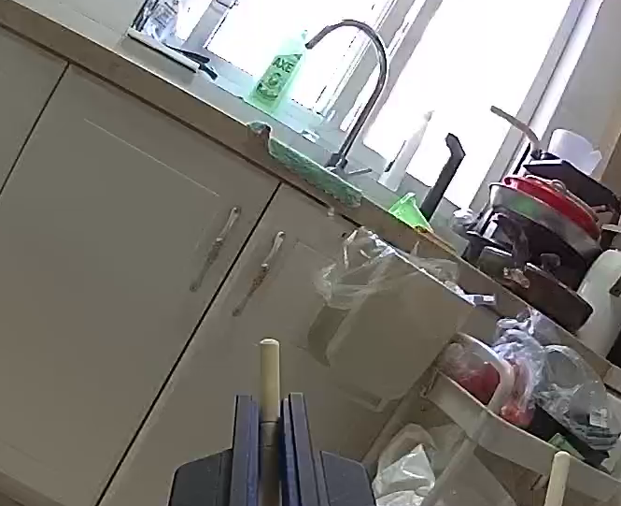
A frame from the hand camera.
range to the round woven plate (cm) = Not found
